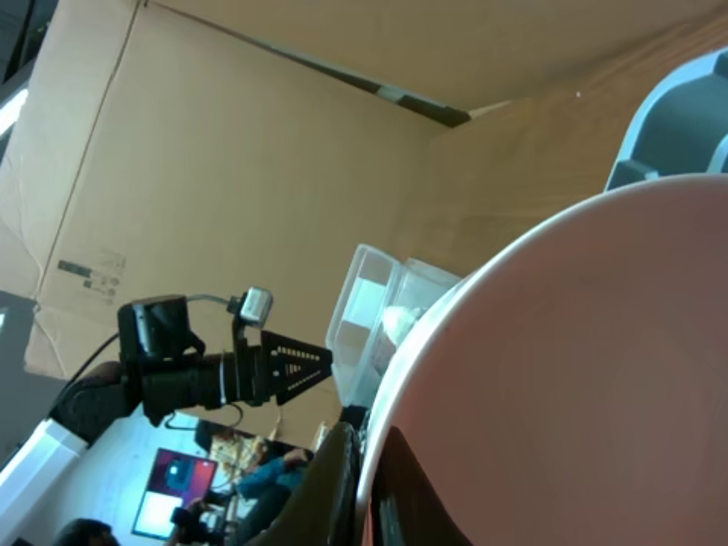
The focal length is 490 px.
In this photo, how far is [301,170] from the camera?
1.077m

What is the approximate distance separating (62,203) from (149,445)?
9.311ft

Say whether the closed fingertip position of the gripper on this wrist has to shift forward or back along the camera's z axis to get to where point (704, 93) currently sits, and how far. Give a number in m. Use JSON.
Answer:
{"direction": "forward", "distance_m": 0.108}

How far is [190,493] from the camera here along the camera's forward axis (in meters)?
3.355

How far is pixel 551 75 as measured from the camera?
566 mm

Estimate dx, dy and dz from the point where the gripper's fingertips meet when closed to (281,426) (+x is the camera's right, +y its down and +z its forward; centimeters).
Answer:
(-19.2, 32.4, 105.2)

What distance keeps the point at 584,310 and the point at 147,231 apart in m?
1.072

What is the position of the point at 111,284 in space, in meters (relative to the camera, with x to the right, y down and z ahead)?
(-0.536, 0.024, 1.041)

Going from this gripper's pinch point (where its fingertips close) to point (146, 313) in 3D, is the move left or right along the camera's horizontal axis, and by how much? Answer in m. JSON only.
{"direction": "left", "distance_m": 0.228}

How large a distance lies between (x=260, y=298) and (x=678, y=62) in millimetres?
450

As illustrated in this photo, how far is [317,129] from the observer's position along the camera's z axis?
3.519ft

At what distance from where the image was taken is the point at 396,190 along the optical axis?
1.111 m

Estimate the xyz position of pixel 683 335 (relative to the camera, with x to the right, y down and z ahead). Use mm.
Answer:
(69, 14, 106)

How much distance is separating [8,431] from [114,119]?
3.487 m

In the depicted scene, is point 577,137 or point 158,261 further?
point 158,261

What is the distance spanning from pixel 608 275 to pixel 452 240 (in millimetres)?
634

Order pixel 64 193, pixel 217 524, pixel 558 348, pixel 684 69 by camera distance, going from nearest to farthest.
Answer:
pixel 558 348 → pixel 684 69 → pixel 64 193 → pixel 217 524

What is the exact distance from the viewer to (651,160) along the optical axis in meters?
0.224

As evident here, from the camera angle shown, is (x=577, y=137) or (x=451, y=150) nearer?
(x=577, y=137)

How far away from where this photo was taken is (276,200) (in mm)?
1076

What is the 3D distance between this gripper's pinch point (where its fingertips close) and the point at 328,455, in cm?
1.8

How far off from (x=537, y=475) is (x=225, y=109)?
106.3cm

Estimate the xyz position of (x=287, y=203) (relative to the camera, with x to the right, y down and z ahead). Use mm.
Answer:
(-168, -151, 1080)

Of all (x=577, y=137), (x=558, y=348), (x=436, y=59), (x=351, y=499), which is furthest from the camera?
(x=436, y=59)

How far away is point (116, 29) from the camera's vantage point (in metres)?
0.988

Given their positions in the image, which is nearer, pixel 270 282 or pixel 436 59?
pixel 436 59

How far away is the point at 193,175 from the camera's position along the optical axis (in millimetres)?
1044
